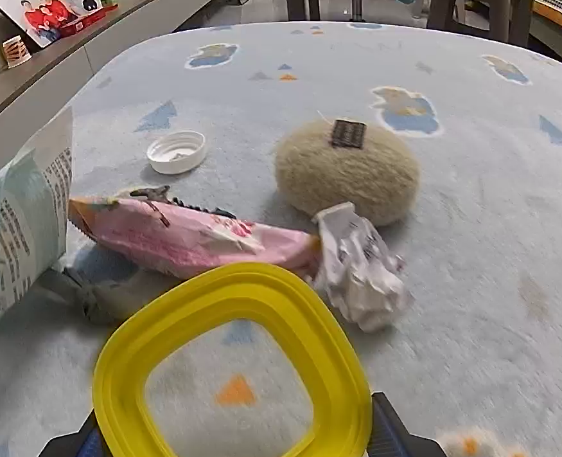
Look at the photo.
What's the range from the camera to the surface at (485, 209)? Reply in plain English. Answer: About 8.5 inches from the camera.
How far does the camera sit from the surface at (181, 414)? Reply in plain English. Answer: Around 5.4 inches.
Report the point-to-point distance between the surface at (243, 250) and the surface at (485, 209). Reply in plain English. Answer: 5.8 inches
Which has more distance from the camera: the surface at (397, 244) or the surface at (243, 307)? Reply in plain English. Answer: The surface at (397, 244) sits farther back.
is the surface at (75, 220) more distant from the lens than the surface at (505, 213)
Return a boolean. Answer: False
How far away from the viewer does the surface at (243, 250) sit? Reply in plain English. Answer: 6.9 inches, roughly.
